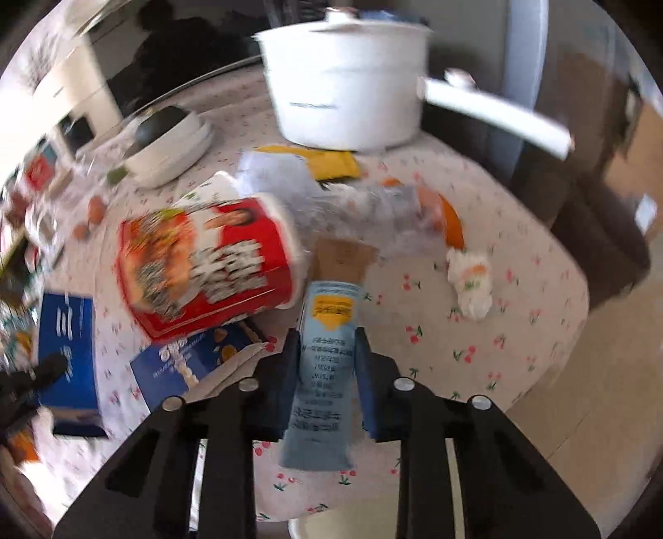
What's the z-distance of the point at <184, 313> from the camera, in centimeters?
10.6 centimetres.
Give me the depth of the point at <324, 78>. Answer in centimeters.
21.7 centimetres.
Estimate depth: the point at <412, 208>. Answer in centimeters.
20.3 centimetres.
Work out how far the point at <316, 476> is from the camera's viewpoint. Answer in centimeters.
12.0 centimetres.
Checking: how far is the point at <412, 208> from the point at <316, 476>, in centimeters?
21.3 centimetres.
